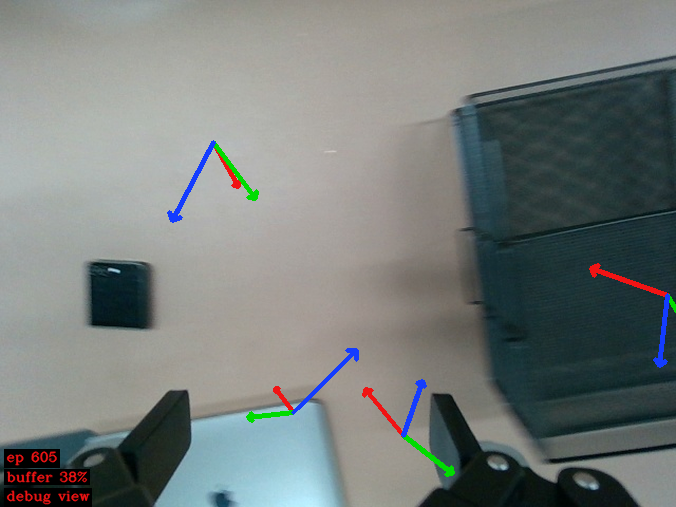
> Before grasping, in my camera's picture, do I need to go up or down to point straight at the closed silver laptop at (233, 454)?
Down.
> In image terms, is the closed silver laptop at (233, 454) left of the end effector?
Yes.
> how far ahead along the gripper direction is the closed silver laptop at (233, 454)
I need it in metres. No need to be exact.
0.33 m.
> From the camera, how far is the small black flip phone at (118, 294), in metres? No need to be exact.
0.50 m.
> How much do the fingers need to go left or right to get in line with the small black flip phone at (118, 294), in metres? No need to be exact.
Left: 0.26 m.
